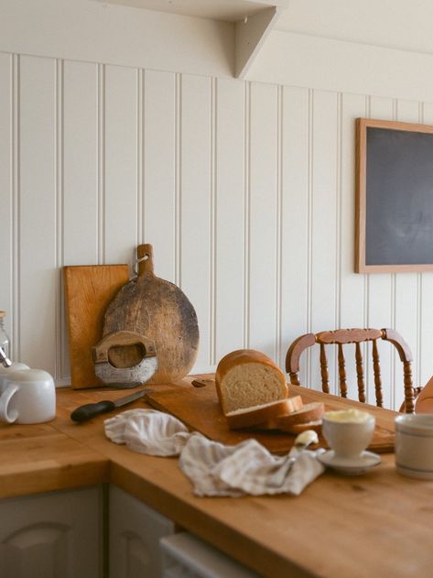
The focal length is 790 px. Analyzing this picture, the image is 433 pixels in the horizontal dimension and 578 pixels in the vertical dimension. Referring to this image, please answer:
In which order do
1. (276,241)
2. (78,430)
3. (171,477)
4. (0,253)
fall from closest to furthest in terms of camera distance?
(171,477)
(78,430)
(0,253)
(276,241)

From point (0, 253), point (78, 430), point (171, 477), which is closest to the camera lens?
point (171, 477)

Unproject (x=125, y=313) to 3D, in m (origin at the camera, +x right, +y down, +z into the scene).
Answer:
(-0.25, 0.07, 2.17)

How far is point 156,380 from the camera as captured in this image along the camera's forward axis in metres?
2.20

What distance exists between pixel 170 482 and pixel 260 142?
1.42m

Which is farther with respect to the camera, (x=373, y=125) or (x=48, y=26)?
(x=373, y=125)

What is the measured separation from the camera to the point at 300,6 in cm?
247

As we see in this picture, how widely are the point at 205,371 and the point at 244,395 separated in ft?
2.35

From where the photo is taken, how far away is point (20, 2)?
6.74ft

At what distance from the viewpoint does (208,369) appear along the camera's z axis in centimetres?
240

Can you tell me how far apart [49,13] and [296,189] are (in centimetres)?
91

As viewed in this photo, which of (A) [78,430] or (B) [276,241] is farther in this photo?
(B) [276,241]

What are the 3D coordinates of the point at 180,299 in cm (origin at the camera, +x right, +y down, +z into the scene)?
(-10, 3, 226)

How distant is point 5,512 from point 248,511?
47 cm

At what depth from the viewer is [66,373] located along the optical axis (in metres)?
2.18

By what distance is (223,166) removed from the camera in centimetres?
238

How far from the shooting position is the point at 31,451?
1.45 m

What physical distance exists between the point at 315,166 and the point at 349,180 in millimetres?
144

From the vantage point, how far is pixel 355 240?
8.64ft

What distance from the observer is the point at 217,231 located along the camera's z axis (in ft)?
7.82

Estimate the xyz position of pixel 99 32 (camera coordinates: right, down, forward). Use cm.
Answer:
(-32, -70, 216)

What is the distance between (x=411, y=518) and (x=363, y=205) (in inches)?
65.2
